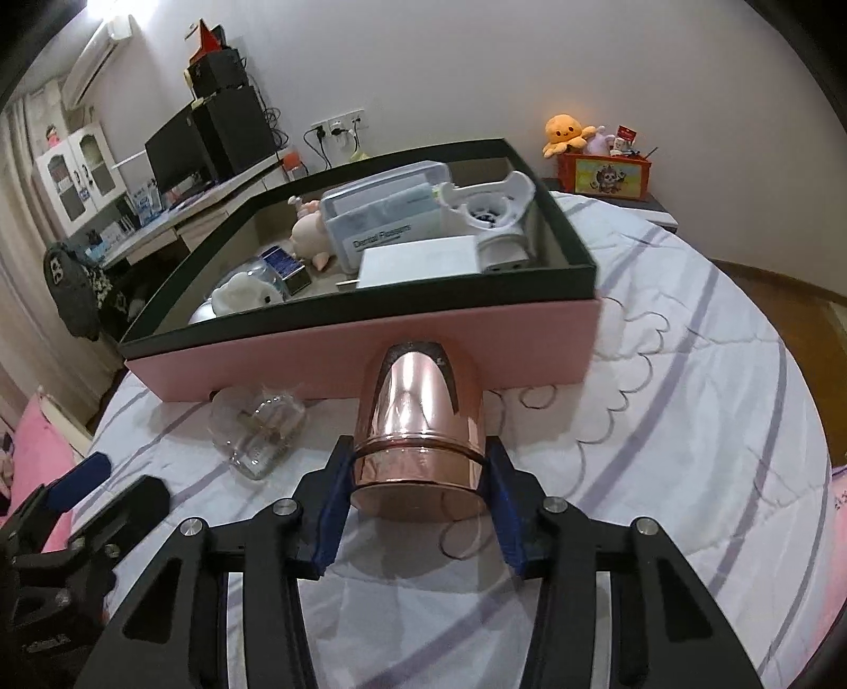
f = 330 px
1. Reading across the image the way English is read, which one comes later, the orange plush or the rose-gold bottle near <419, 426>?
The orange plush.
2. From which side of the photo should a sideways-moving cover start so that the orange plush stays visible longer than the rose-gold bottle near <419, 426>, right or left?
Left.
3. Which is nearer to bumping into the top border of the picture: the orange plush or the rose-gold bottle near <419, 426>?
The orange plush.
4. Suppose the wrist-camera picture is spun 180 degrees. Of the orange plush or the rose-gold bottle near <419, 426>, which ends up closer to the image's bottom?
The orange plush.
